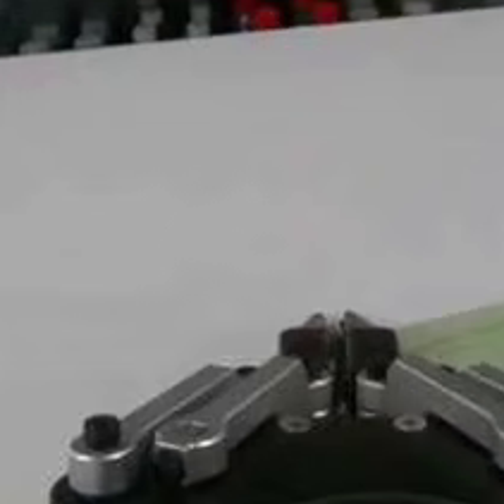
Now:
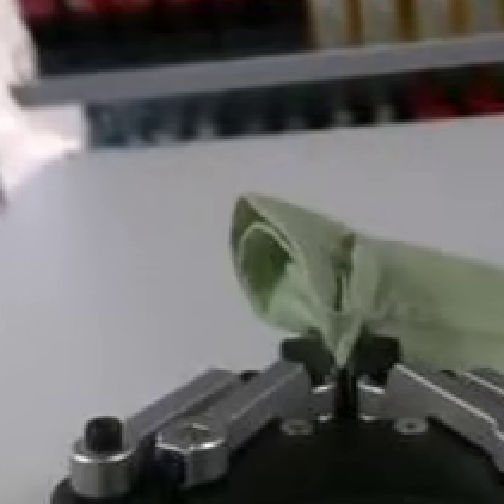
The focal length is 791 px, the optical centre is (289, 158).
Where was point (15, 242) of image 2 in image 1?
out of view
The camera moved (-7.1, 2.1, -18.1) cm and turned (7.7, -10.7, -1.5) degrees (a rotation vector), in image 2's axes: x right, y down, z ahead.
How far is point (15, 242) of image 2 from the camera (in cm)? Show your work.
In image 1: out of view, so can't triangulate
Depth ≈ 50.3 cm
